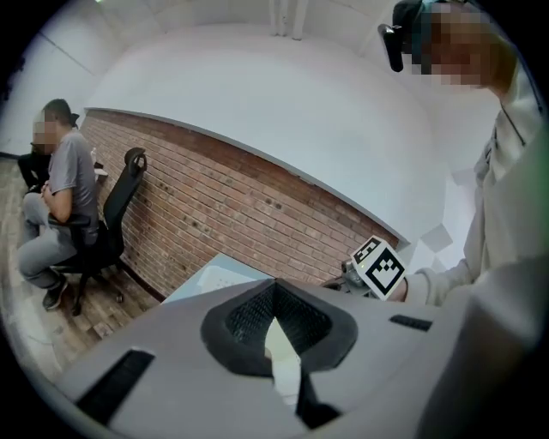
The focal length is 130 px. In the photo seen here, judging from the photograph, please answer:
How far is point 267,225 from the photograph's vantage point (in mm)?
822

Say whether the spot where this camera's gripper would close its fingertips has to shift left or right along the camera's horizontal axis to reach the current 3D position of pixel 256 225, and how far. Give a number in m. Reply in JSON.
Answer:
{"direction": "left", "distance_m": 0.121}

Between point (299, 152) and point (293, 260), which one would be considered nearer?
point (299, 152)

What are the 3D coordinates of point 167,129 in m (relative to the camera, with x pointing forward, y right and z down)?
(0.761, -0.871, -0.725)

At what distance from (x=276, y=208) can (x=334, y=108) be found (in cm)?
78.7

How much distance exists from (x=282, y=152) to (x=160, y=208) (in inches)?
37.28

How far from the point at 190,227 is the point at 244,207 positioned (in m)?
0.417

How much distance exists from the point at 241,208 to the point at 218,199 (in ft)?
0.551

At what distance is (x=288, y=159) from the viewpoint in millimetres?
672

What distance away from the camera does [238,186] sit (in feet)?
2.644

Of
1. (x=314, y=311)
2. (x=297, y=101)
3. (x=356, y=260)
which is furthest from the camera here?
(x=297, y=101)

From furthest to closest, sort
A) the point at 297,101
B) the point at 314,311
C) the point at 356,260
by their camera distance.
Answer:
the point at 297,101, the point at 356,260, the point at 314,311

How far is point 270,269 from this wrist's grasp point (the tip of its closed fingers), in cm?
78.3

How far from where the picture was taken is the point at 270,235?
825 mm

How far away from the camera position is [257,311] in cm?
8.0

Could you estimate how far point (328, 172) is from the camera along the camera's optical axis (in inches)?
26.85

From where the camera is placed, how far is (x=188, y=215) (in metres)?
0.799

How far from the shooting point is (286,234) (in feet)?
2.717

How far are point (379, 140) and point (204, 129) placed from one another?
1170 mm

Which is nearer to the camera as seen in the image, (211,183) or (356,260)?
(356,260)

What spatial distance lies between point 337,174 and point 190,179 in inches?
37.57

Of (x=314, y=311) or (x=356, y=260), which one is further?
(x=356, y=260)

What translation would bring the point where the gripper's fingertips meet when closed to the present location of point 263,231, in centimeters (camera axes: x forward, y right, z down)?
(71.2, -7.2, 4.2)

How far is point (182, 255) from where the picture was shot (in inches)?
31.77

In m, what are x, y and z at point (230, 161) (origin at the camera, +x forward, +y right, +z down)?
(0.796, -0.288, -0.368)

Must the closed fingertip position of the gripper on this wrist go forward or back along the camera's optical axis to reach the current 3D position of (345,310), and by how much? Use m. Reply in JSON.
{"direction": "back", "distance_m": 0.053}

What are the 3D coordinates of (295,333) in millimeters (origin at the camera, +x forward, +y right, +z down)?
(76, 16, 87)
